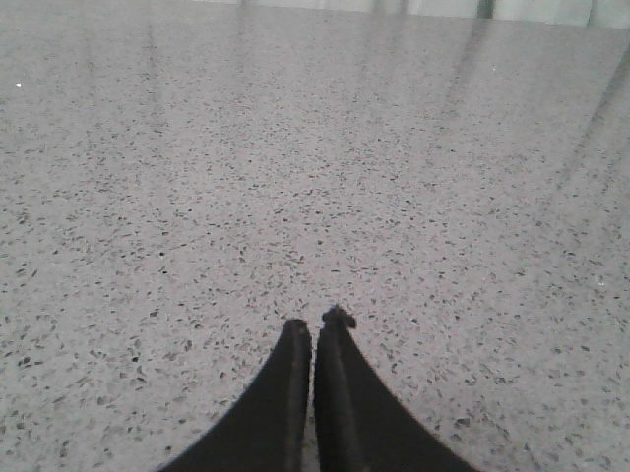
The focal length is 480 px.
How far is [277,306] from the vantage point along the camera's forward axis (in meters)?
0.181

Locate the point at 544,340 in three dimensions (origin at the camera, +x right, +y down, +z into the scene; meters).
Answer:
(0.083, 0.045, 0.178)

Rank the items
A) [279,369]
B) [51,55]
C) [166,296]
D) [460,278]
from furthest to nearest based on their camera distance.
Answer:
[51,55], [460,278], [166,296], [279,369]

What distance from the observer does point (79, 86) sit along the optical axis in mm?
333

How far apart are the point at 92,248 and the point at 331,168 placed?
0.128m

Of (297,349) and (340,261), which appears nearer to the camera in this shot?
(297,349)

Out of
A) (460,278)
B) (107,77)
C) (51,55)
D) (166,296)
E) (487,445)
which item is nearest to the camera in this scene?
(487,445)

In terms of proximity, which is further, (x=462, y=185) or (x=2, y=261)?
(x=462, y=185)

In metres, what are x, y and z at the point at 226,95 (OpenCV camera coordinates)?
(-0.062, -0.085, 0.341)

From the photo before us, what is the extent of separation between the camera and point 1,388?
0.473ft

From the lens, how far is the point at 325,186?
0.253 meters

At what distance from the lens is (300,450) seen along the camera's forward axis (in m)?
0.066

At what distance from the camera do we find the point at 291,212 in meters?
0.231

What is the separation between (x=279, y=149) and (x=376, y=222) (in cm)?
8.3

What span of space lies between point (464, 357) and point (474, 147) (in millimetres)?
172

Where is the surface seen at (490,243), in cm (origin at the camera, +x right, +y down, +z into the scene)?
(8.0, 1.2, 22.4)

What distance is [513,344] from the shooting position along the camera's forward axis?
0.574 feet

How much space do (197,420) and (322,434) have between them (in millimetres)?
57

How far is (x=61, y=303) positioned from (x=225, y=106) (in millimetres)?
187

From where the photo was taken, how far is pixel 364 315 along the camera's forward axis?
0.181m

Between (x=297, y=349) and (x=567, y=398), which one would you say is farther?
(x=567, y=398)

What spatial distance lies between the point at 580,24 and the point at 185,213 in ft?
2.036

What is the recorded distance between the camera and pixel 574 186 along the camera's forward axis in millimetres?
275
